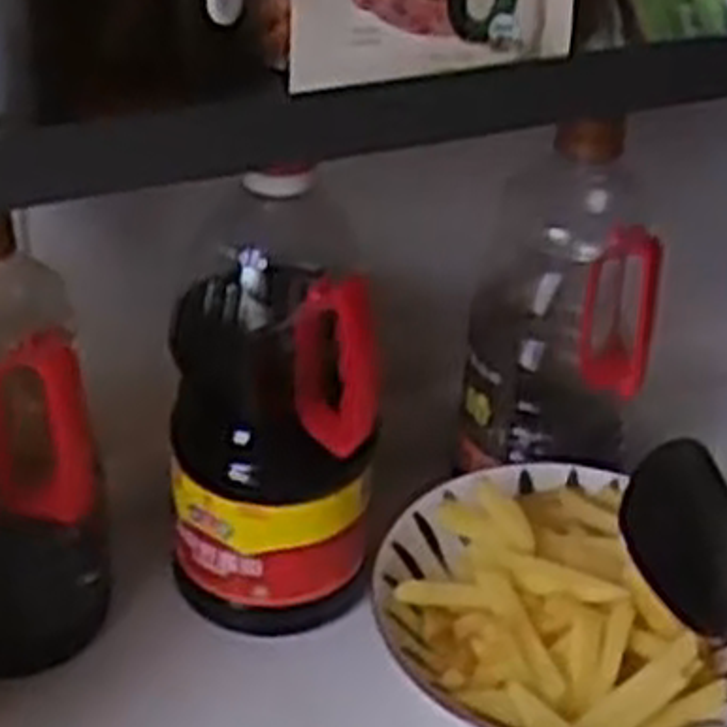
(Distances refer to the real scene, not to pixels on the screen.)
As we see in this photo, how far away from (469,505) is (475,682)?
10.5 cm

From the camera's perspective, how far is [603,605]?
2.350ft

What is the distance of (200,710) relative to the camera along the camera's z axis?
2.393 ft

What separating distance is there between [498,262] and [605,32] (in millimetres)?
197

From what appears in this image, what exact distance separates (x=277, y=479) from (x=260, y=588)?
0.068 meters

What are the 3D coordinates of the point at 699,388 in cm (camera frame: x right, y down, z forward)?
(22.1, 1.7, 96.5)

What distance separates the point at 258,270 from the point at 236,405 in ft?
0.239

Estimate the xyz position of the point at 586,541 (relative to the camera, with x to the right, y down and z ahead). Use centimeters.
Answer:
(11.4, 9.1, 75.1)

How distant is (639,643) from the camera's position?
2.343 feet

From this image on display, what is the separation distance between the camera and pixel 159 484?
83.5 cm

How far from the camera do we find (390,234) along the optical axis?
78.4 cm

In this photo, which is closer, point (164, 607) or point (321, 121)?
point (321, 121)

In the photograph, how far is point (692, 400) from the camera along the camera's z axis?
965 millimetres

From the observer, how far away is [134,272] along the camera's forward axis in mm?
773

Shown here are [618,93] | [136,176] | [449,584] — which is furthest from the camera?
[449,584]

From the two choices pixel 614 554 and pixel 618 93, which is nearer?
pixel 618 93

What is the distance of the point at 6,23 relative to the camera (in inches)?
21.63

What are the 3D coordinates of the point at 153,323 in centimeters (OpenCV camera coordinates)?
(-11.4, -2.2, 79.9)

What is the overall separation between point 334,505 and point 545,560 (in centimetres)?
10.8

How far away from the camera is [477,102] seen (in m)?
0.631

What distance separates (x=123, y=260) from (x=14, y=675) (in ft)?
0.720

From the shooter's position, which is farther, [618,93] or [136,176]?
[618,93]

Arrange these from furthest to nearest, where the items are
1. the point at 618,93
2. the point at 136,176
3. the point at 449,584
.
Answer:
the point at 449,584, the point at 618,93, the point at 136,176
